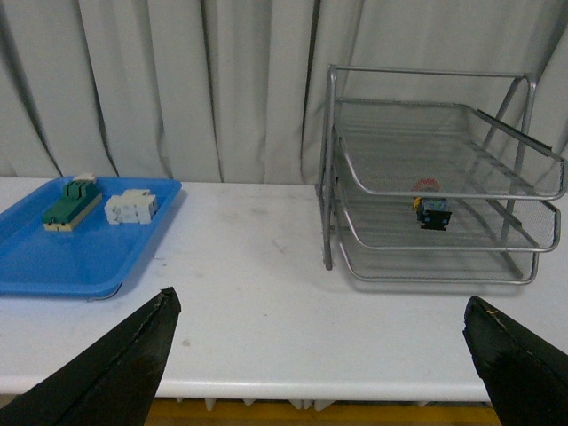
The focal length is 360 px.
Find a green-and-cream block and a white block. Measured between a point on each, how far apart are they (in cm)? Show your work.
Green-and-cream block: pixel (72, 204), depth ≈ 60.3 cm
White block: pixel (131, 209), depth ≈ 58.4 cm
Gap in the image plane ≈ 11.1 cm
Depth gap = 60.3 - 58.4 = 1.9 cm
Straight-line distance = sqrt(gap in the image plane^2 + depth gap^2) = sqrt(11.1^2 + 1.9^2) = 11.3 cm
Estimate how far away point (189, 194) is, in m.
0.709
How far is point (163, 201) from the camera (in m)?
0.656
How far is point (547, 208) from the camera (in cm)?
45.2
